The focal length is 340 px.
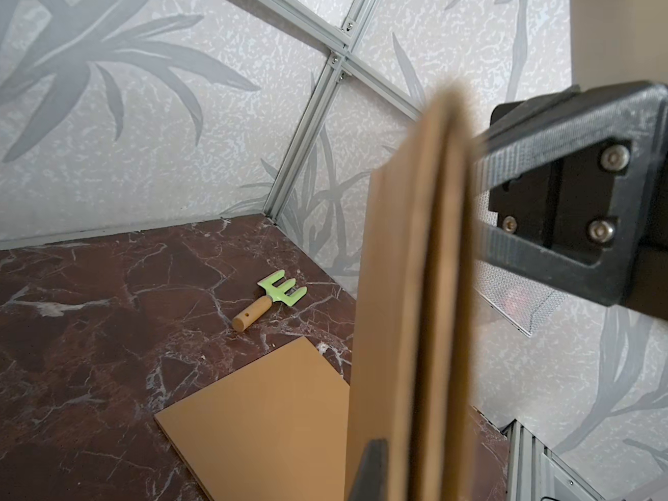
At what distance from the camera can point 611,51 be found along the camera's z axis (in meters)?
0.114

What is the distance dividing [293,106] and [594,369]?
789 millimetres

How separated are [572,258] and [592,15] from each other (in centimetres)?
8.5

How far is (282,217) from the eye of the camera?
91.5cm

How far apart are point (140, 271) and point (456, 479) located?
55.9cm

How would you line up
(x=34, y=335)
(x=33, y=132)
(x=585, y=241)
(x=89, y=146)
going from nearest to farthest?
(x=585, y=241)
(x=34, y=335)
(x=33, y=132)
(x=89, y=146)

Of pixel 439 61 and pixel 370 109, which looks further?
pixel 370 109

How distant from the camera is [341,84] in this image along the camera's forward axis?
76.3 cm

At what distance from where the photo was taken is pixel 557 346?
2.001 ft

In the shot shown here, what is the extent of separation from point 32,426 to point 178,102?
1.394ft

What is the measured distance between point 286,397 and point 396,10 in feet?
2.257

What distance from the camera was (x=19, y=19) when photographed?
40.3 cm

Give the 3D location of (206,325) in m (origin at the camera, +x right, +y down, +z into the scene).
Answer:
(-0.176, 0.101, 0.521)

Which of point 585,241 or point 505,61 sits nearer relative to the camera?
point 585,241

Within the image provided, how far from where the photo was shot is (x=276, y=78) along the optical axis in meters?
0.683

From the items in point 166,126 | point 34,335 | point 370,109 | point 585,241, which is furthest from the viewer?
point 370,109

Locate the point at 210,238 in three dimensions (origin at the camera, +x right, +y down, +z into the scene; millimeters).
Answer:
(-220, -19, 678)

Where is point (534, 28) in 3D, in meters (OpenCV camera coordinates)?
(0.351, -0.363, 0.558)

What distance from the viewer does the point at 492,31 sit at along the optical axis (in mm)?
593

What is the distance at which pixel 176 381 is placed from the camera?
0.438 meters

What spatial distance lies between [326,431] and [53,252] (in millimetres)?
417

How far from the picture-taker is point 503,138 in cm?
9.4

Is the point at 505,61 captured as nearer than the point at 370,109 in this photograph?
Yes
